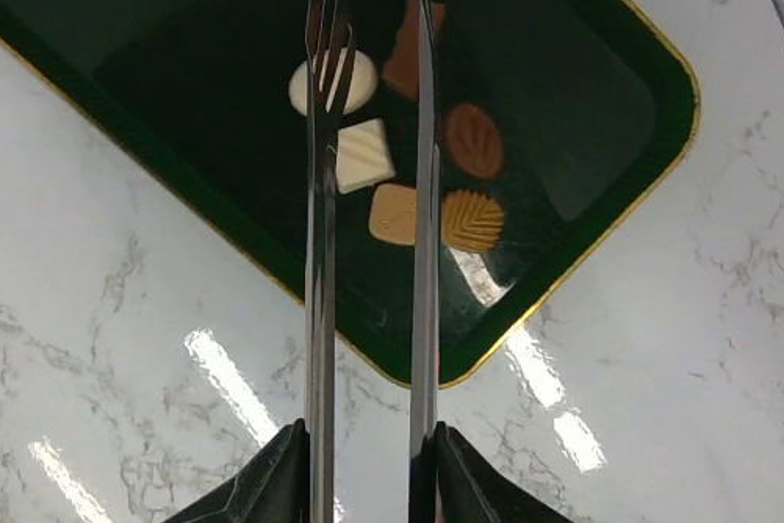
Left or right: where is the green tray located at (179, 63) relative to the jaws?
left

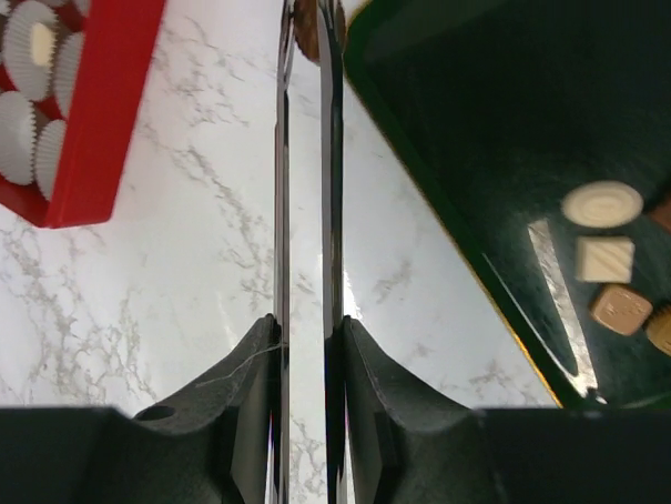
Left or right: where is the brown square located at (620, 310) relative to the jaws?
right

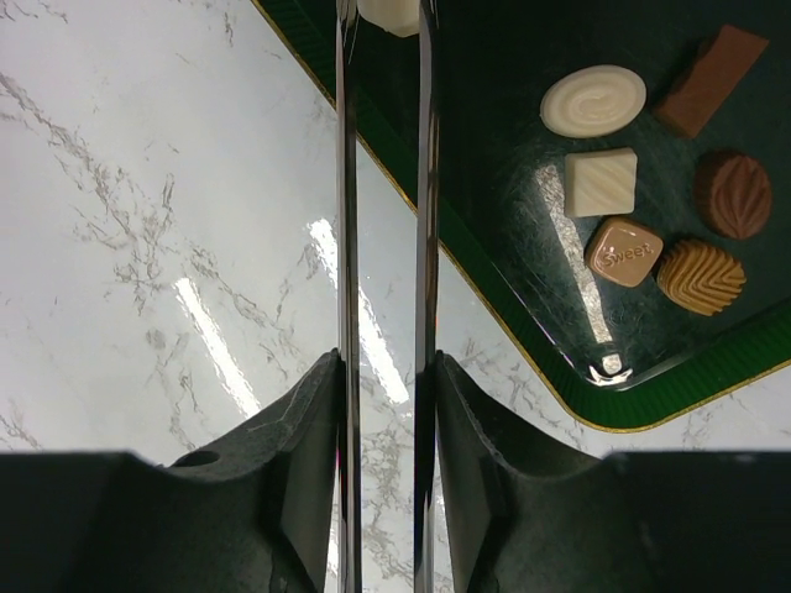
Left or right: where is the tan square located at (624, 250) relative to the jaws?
right

